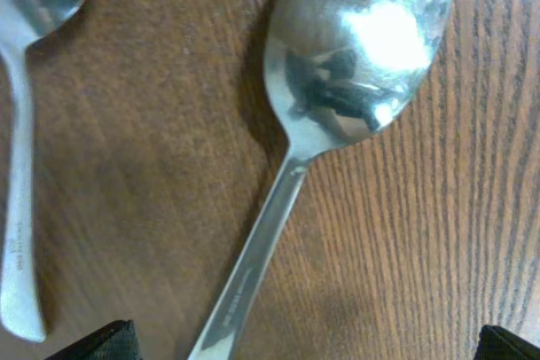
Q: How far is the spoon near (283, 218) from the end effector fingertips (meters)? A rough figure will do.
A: About 0.04 m
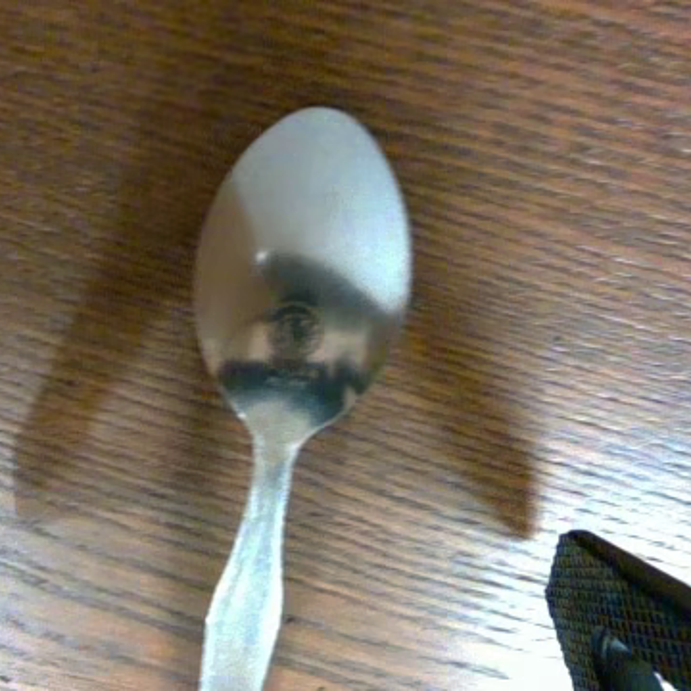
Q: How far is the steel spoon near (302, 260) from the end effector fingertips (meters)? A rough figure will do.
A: About 0.05 m
